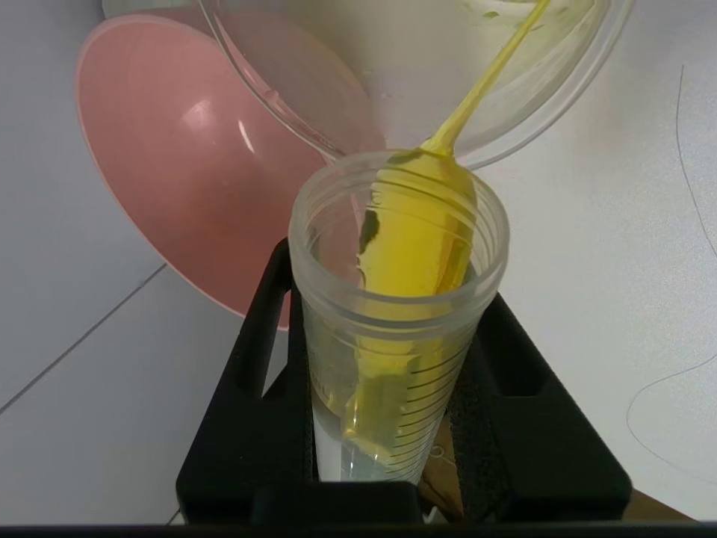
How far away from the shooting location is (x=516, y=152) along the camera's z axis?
0.670 ft

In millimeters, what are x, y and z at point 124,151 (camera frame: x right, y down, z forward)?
(-115, -58, 229)

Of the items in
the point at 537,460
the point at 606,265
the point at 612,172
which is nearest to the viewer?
the point at 537,460

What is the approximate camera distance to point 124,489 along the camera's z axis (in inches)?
19.39

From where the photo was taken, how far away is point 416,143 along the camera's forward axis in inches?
9.01

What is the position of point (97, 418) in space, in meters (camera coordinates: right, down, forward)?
(-0.228, 0.130, 0.405)

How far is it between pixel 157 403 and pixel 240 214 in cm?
31.3

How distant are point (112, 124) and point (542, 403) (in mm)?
218

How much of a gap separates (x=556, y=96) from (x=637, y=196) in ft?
0.166

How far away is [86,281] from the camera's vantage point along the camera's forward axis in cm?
33.4

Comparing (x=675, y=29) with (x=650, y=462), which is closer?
(x=675, y=29)

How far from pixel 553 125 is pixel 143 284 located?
33.2 cm

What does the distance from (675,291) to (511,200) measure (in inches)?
3.03

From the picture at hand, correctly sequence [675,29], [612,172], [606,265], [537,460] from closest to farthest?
[537,460] < [675,29] < [612,172] < [606,265]

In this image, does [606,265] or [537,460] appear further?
[606,265]

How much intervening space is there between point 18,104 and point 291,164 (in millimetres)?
147

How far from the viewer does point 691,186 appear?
0.593ft

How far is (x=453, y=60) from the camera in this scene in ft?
0.639

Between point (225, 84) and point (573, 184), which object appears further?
point (225, 84)

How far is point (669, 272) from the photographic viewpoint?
0.677 feet

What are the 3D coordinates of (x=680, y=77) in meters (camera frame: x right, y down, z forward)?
(0.104, -0.062, 0.161)

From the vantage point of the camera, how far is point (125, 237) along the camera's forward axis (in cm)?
35.2

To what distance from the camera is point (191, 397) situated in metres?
0.548
